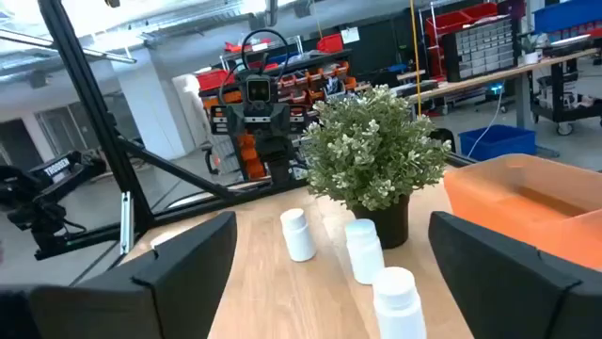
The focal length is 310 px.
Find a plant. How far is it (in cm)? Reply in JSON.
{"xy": [372, 153], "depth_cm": 35.3}
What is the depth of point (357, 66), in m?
4.251
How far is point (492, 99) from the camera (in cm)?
425.7
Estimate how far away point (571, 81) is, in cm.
272.6
